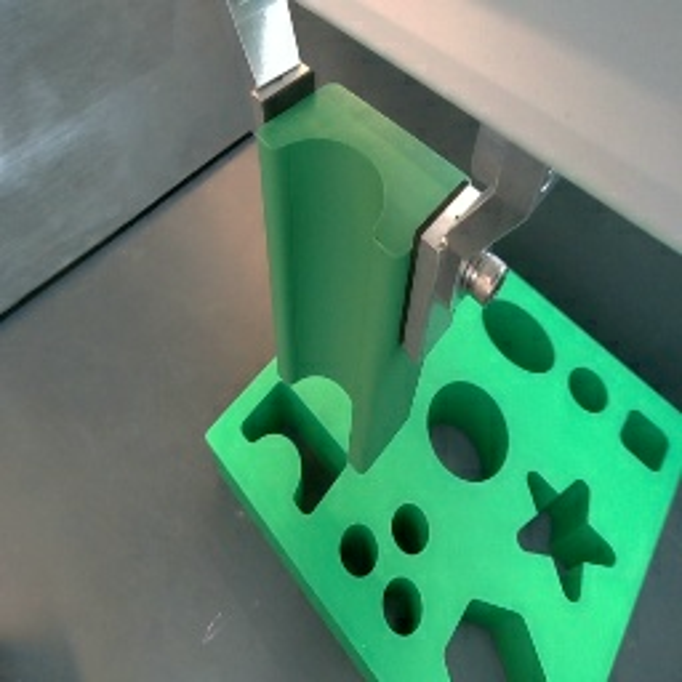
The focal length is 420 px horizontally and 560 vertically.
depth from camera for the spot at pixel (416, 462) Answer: Approx. 25.7 centimetres
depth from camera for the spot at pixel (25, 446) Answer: Approx. 30.2 centimetres
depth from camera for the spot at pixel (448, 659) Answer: Approx. 25.5 centimetres
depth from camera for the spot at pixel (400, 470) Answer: Approx. 25.4 centimetres
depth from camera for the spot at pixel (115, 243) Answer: Approx. 38.5 centimetres
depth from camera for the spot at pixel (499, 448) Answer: Approx. 27.7 centimetres
